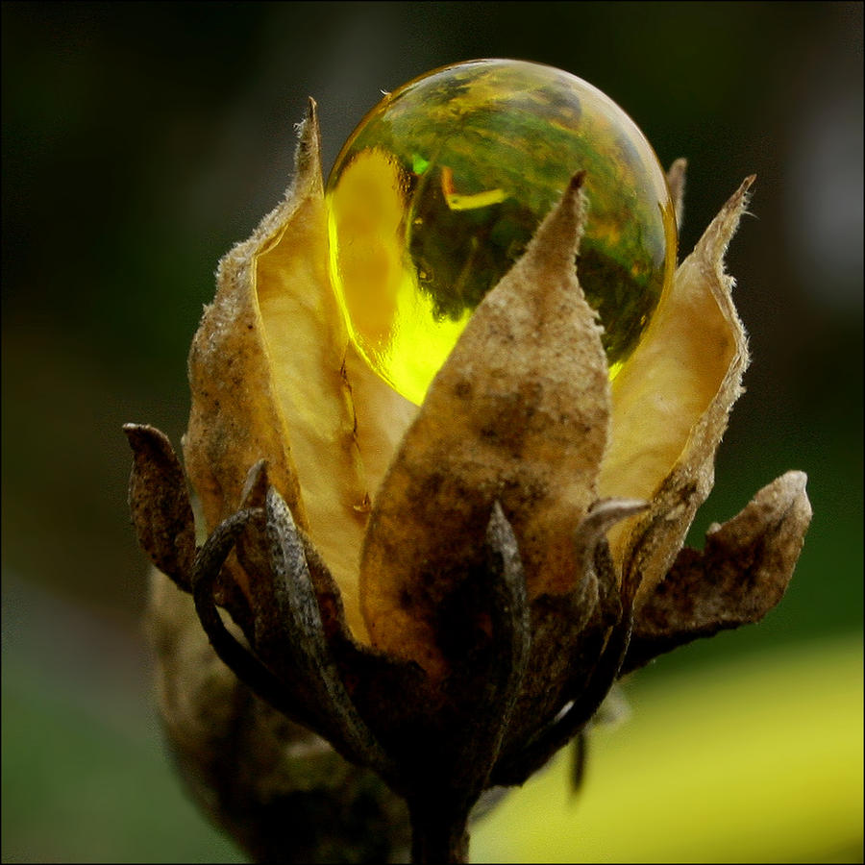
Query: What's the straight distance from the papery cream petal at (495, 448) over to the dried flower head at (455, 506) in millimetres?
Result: The distance is about 3 mm.
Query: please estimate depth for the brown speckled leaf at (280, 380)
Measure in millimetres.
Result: It's about 93 mm away.
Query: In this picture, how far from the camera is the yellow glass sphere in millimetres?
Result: Its depth is about 87 mm.
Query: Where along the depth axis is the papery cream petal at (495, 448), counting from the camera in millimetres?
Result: About 84 mm.
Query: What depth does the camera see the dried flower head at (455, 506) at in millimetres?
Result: I'd say 84 mm.
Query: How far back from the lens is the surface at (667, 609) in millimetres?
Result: Its depth is about 94 mm.
